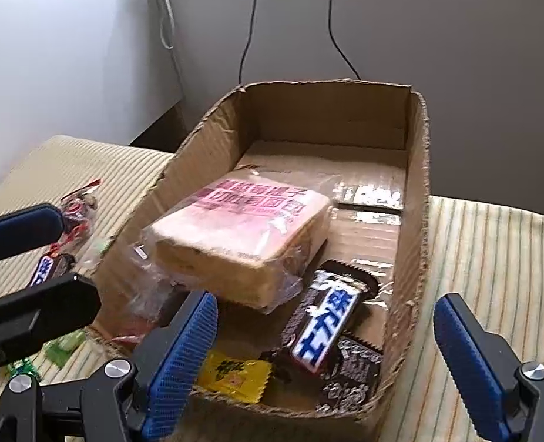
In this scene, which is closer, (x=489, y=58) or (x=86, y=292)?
(x=86, y=292)

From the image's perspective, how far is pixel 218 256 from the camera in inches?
7.10

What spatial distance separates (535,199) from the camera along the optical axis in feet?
1.69

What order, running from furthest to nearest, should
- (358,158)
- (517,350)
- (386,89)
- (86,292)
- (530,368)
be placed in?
1. (358,158)
2. (386,89)
3. (517,350)
4. (86,292)
5. (530,368)

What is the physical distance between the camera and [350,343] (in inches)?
7.13

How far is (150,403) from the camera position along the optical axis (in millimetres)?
70

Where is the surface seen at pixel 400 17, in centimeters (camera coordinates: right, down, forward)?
(17.3, -28.7, 42.8)

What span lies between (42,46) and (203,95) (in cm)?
35.7

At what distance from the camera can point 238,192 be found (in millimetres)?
227

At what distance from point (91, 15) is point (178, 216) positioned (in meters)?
0.52

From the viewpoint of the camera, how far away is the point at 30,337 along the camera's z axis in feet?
0.27

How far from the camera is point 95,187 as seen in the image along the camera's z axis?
1.108 feet

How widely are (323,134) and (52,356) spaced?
30.2 centimetres

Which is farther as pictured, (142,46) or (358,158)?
(142,46)

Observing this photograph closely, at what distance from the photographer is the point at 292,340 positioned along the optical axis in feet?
0.59

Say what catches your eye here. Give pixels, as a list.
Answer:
- snack-filled cardboard box [415, 207]

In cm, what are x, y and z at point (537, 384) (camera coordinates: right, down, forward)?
(5.7, 3.8, 5.8)

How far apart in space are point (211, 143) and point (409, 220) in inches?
6.76
